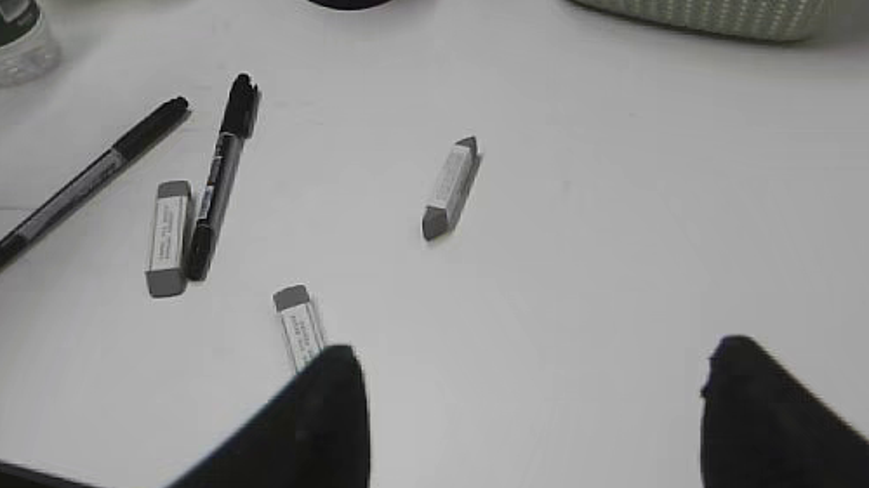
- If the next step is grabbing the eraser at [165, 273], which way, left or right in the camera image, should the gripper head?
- Left.
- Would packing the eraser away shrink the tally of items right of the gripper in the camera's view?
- No.
